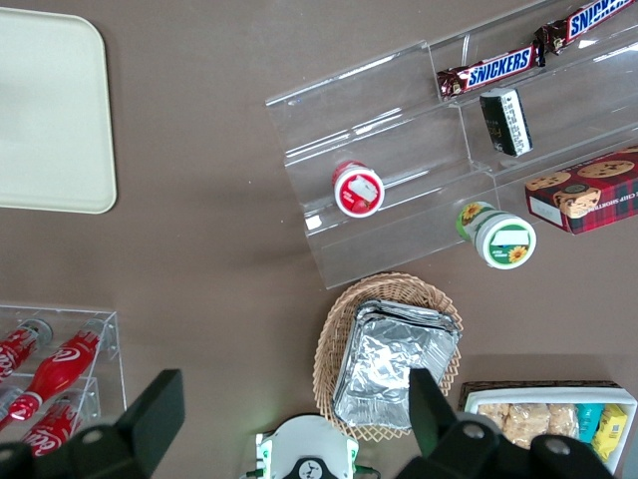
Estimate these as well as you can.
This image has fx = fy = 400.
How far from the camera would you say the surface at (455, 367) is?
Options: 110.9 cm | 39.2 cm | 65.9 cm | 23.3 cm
65.9 cm
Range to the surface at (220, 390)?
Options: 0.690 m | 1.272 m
0.690 m
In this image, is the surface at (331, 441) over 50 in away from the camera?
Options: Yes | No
No
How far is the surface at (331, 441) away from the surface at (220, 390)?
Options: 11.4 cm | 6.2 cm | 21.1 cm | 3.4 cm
21.1 cm
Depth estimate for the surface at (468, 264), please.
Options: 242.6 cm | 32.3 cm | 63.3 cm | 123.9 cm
63.3 cm
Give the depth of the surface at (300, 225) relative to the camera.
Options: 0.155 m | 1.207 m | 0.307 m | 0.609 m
0.609 m
